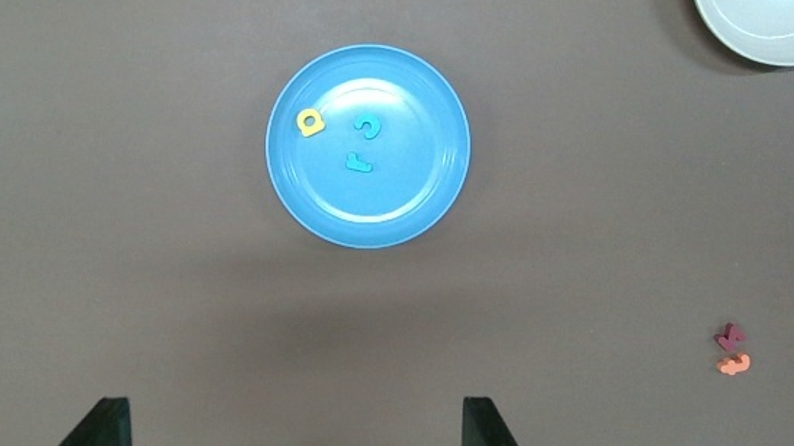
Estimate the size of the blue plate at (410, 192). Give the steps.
Real size ≈ 19.9 cm
Opposite edges: (264, 146), (471, 146)
Size in the image = 471 - 264 = 207 px
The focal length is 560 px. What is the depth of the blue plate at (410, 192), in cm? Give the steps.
Distance from the camera = focal length × real size / size in the image = 560 × 19.9 / 207 = 53.8 cm
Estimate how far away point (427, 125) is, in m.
0.556
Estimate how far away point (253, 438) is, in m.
0.610
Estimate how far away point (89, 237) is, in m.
0.585
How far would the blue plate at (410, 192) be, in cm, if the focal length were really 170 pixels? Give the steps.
Distance from the camera = focal length × real size / size in the image = 170 × 19.9 / 207 = 16.3 cm
